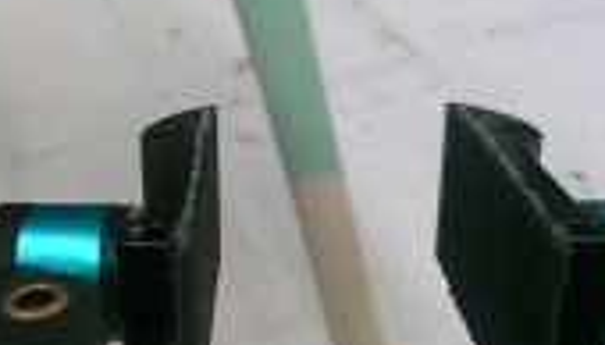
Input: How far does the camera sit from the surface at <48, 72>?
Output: around 14.6 inches
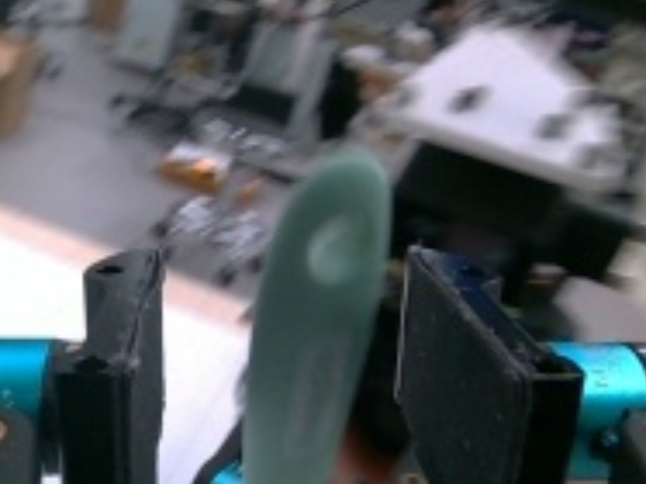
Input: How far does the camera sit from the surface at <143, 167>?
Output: around 118.0 inches
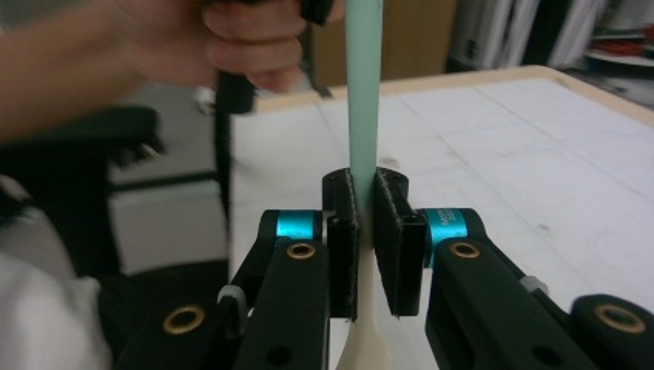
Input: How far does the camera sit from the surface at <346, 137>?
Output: around 16.7 inches
